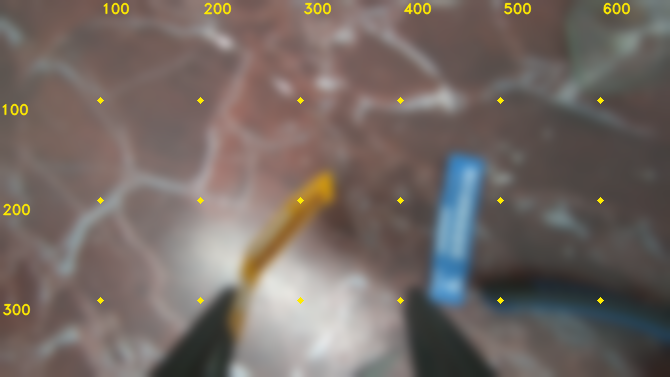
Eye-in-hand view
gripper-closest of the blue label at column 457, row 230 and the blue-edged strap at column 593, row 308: blue label
